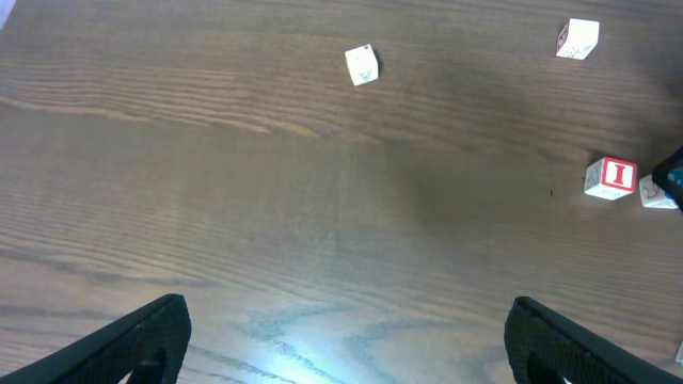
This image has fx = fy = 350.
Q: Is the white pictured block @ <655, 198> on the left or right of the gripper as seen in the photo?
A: Right
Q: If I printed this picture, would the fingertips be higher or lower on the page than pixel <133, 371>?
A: Higher
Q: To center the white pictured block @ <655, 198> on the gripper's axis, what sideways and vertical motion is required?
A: 307 millimeters right, 83 millimeters down
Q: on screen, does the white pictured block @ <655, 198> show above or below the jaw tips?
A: Above
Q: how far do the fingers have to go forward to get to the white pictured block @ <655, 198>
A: 231 millimeters
